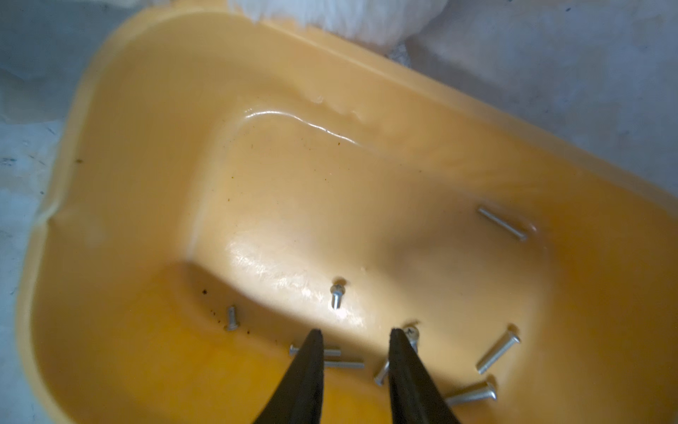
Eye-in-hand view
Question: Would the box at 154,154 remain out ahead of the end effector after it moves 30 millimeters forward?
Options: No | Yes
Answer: Yes

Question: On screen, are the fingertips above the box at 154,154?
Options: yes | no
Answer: no

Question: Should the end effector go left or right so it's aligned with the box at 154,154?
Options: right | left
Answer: left

